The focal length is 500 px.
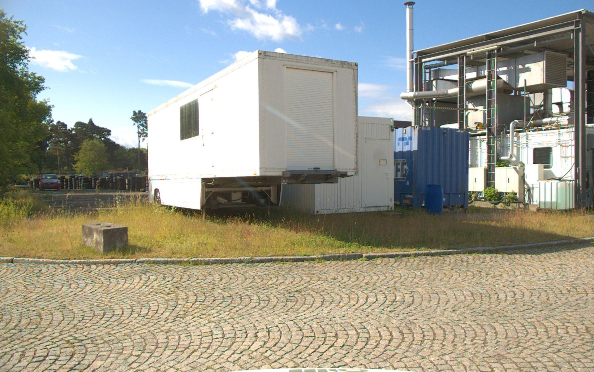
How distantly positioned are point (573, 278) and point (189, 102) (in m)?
10.7

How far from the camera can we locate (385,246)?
32.6ft

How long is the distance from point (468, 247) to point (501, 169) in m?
12.7

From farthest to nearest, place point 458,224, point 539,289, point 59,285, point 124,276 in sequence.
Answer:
point 458,224, point 124,276, point 59,285, point 539,289

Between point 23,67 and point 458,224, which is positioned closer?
point 458,224

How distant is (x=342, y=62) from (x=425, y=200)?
7181mm

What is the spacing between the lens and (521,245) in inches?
390

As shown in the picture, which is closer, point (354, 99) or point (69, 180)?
point (354, 99)

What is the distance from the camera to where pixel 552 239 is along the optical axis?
431 inches

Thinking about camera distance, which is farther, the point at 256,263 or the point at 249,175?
the point at 249,175

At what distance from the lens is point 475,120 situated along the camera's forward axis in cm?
2298

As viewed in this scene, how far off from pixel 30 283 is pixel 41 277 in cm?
46

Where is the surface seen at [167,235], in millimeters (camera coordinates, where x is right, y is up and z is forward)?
(-3104, -1143, 11500)

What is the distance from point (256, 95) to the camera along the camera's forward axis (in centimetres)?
1026

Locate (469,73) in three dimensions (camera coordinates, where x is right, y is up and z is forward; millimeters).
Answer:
(7701, 4801, 22977)

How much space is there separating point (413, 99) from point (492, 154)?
5.34m

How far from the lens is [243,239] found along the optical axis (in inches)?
406

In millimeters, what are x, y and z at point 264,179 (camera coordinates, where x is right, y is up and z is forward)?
(-829, 76, 11223)

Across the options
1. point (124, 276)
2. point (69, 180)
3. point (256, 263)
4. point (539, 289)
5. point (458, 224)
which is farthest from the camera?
point (69, 180)

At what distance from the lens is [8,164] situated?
20.6 meters

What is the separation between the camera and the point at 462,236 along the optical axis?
1081 centimetres

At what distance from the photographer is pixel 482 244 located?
10.2 metres

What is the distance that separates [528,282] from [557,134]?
1418cm
